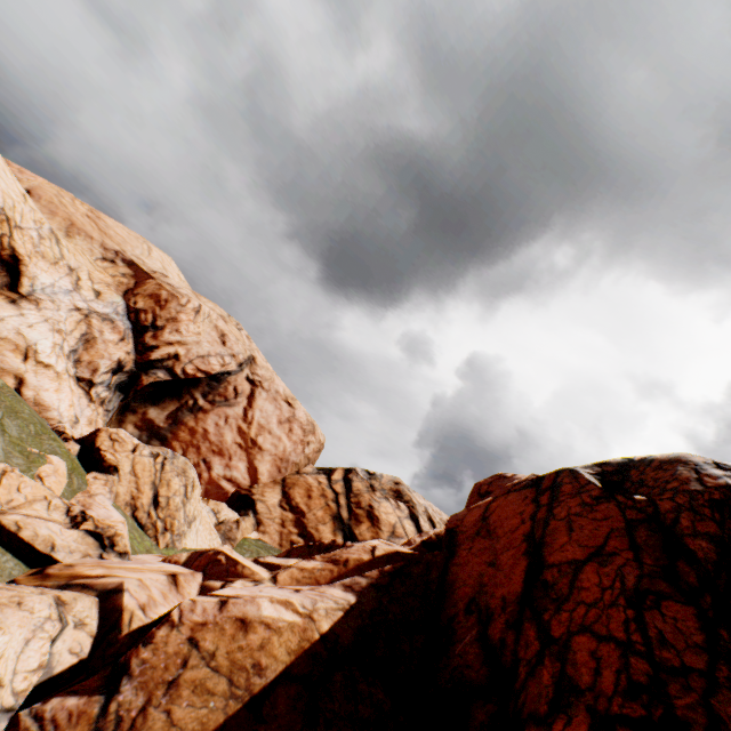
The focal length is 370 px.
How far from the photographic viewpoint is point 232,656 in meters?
9.86

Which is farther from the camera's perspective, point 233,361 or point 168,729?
point 233,361

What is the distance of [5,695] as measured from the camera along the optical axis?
319 inches

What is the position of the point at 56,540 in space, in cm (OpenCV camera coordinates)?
(-1246, 707, 1474)

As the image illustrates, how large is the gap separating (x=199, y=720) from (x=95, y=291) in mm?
33177

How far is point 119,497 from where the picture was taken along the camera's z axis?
22.0m

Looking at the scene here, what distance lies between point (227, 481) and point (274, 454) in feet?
19.0

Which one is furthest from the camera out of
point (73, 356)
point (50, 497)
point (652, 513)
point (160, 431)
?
point (160, 431)

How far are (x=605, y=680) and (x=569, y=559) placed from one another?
355 centimetres

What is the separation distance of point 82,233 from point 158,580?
36.7 m

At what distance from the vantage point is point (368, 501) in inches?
1592

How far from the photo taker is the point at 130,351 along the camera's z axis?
32312 mm

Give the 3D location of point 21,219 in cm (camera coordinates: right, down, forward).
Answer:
(-2380, -1007, 2527)

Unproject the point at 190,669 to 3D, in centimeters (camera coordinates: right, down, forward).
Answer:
(-446, 774, 930)

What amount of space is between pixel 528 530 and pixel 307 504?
28.8 metres

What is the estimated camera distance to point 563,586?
436 inches

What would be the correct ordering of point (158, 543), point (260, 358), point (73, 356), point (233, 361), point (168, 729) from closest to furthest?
point (168, 729) < point (158, 543) < point (73, 356) < point (233, 361) < point (260, 358)

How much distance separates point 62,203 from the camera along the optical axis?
123ft

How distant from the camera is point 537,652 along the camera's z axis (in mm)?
10164

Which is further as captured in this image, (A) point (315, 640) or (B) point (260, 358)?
(B) point (260, 358)

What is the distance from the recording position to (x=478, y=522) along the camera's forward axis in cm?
1633

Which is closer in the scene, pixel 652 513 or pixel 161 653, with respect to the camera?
pixel 161 653

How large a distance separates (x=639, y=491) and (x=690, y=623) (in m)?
5.20
